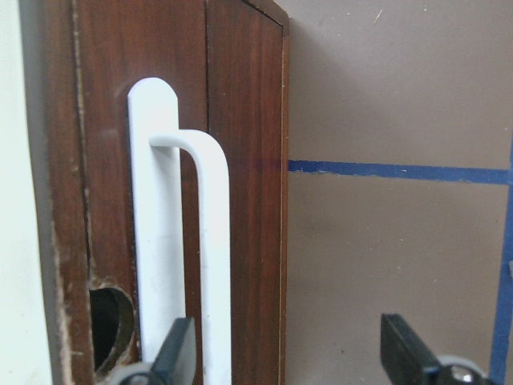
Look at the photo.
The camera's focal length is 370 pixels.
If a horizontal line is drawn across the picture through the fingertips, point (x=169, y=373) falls below it.
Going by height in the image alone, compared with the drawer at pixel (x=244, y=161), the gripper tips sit lower.
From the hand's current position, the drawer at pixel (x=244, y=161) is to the left.
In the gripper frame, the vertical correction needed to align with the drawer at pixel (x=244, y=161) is 0.07m up.
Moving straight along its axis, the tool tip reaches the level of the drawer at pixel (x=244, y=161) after 0.09m.
